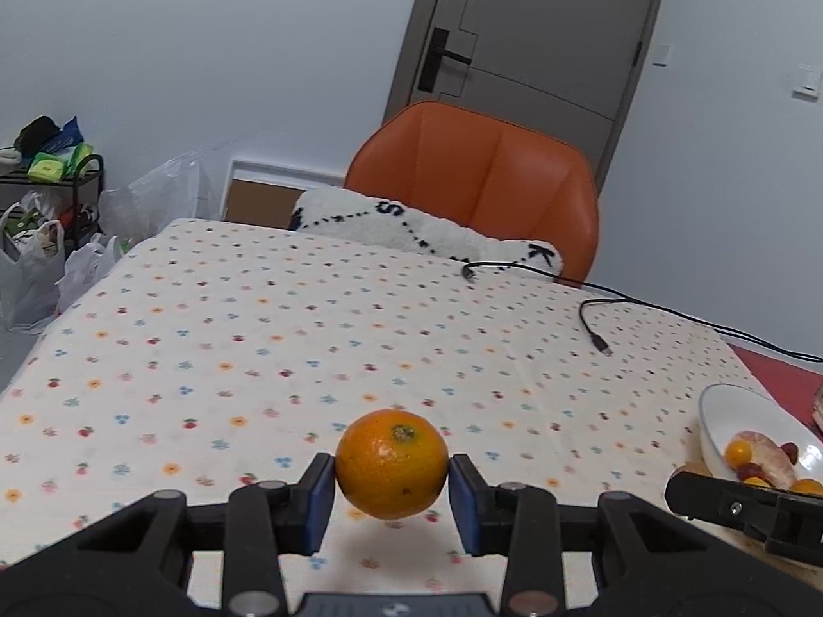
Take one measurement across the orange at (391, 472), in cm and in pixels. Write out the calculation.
True span: about 3.5 cm
Edge pixels: (391, 409), (391, 519)
Span in the image = 519 - 409 = 110 px
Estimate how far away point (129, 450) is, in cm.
20.3
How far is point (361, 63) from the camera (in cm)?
139.9
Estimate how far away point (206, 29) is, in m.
1.255
